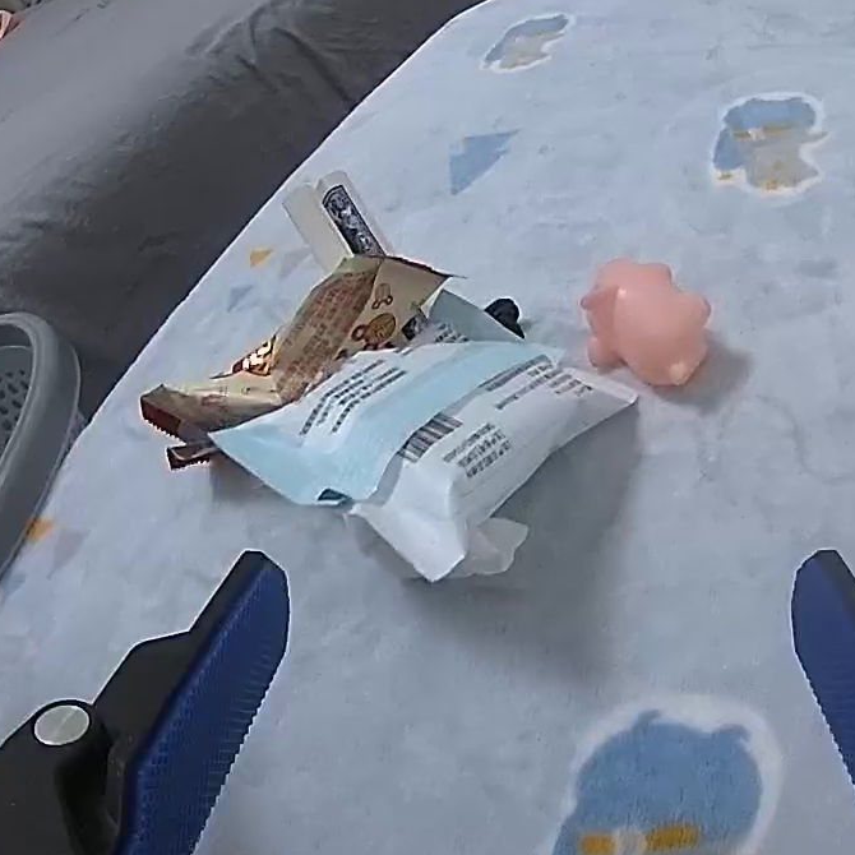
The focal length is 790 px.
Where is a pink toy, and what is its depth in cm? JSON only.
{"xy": [652, 332], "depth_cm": 24.3}
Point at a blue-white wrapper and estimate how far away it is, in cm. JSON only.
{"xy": [431, 433], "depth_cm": 19.4}
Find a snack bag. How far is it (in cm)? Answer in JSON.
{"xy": [318, 338], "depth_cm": 23.9}
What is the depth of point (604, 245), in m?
0.317
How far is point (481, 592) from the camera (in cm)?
22.3
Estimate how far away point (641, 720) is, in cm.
18.6
